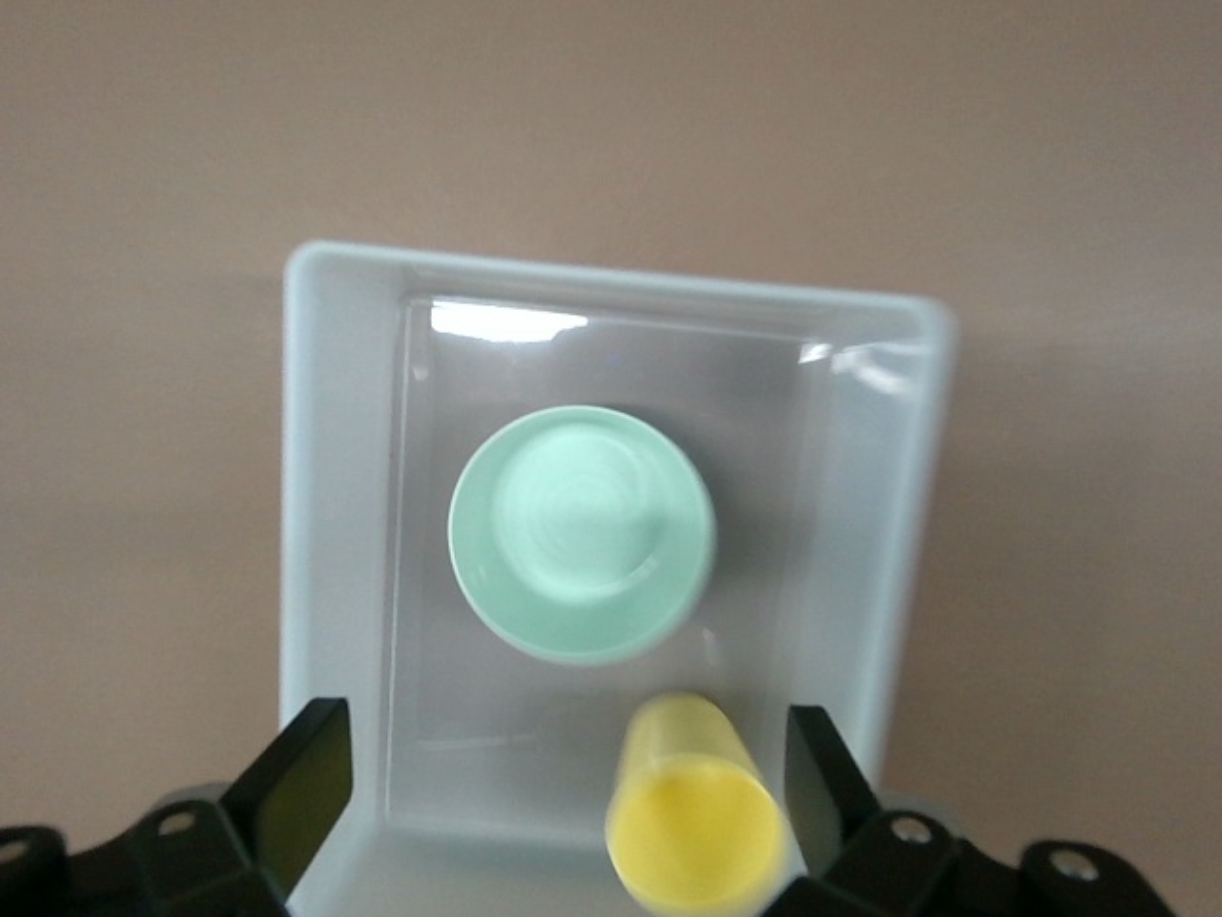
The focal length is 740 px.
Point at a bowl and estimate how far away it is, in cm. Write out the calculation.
Location: (581, 532)
Endpoints: (487, 440), (675, 628)
Apparent size = sqrt((675 - 487)^2 + (628 - 440)^2) = 266 px
True size ≈ 13.3 cm
Distance = focal length * true size / apparent size = 740 * 13.3 / 266 = 37.0 cm
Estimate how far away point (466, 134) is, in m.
0.355
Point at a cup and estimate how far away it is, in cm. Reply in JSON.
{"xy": [690, 818], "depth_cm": 35.2}
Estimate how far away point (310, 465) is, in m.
0.295
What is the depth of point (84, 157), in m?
0.359
